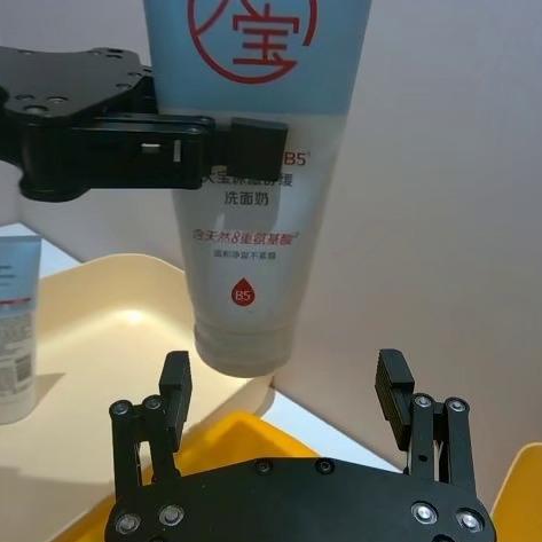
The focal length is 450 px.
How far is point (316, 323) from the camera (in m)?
0.44
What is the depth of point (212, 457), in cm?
34.0
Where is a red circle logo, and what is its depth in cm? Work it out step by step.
Position in the image: (261, 34)
Edge pixels: (194, 42), (312, 42)
Apparent size = 312 - 194 = 118 px
Actual size ~ 3.3 cm
Depth = focal length * actual size / apparent size = 450 * 3.3 / 118 = 12.6 cm
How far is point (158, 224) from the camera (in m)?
0.54
